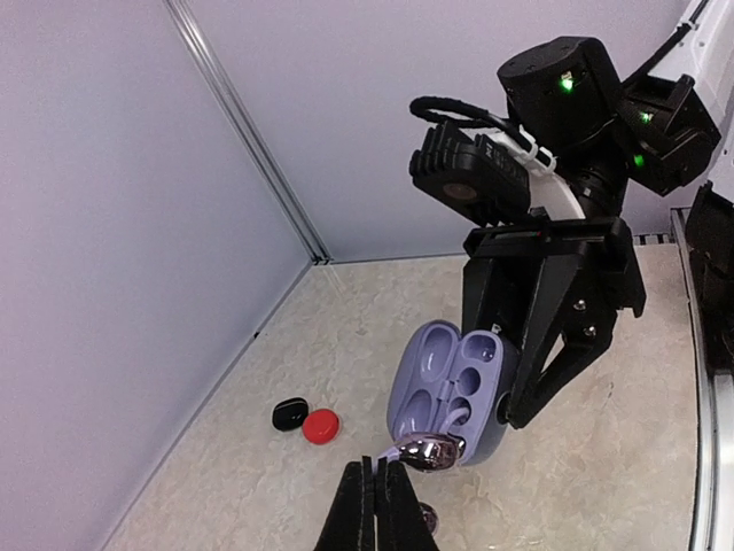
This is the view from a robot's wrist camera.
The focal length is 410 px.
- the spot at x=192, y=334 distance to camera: 68.0 cm
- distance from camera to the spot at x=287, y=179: 85.2 cm
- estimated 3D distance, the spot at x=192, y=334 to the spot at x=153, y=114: 40.6 cm
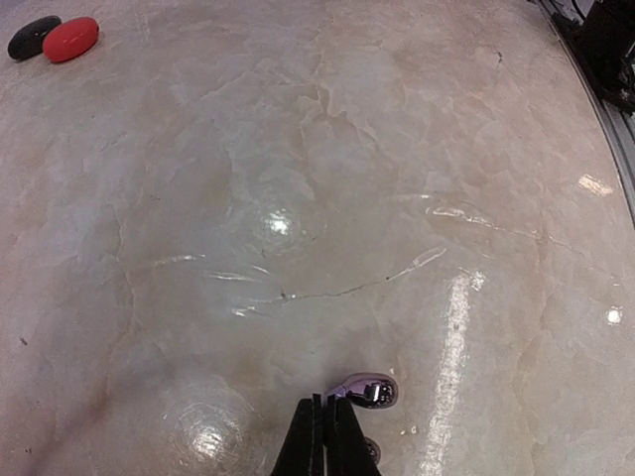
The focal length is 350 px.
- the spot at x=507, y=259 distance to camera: 14.3 cm
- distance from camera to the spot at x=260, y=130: 16.8 cm
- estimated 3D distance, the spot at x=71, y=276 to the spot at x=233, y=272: 7.2 cm
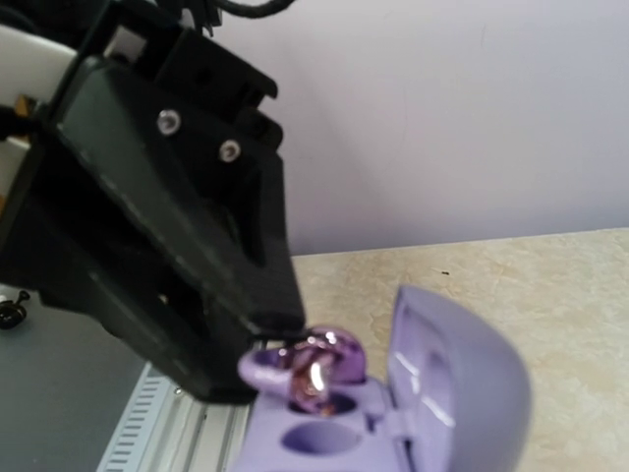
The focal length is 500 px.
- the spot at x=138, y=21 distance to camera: 13.4 cm
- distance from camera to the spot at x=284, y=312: 9.6 cm
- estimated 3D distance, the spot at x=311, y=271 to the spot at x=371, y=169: 17.9 cm
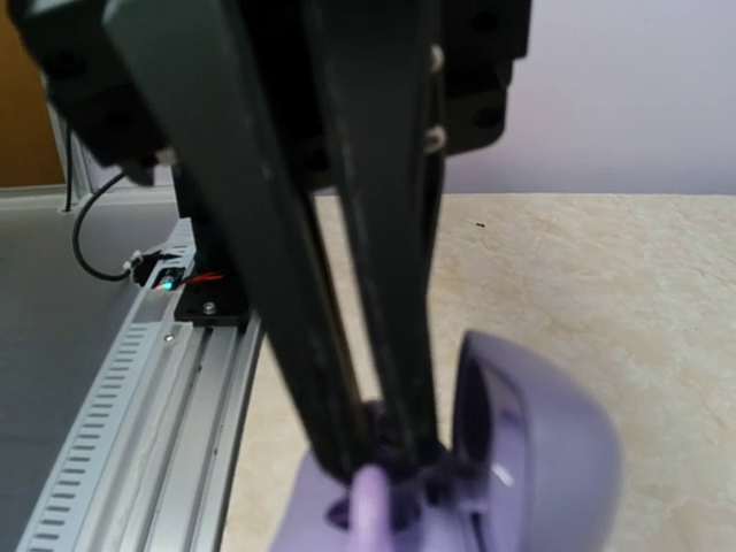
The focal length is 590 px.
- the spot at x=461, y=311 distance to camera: 53.2 cm
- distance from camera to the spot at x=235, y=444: 40.4 cm
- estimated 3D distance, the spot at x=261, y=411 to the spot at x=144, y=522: 12.1 cm
